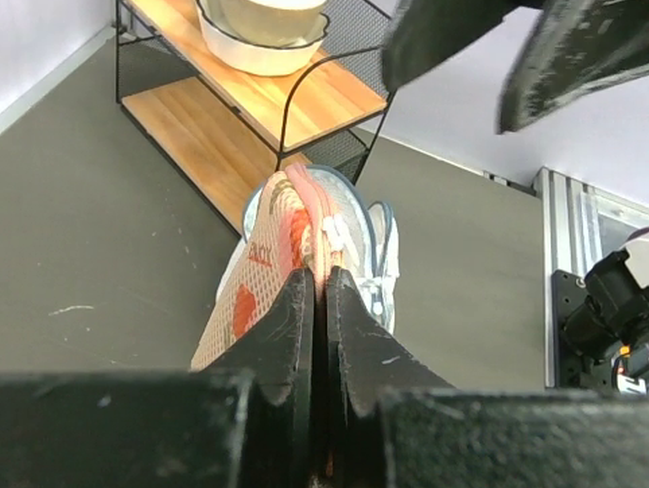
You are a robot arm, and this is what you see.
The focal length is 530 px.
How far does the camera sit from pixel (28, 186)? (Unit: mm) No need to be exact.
590 millimetres
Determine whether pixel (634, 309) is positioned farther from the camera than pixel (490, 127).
no
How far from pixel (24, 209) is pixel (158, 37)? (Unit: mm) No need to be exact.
240 millimetres
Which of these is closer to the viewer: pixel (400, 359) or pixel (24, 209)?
pixel (400, 359)
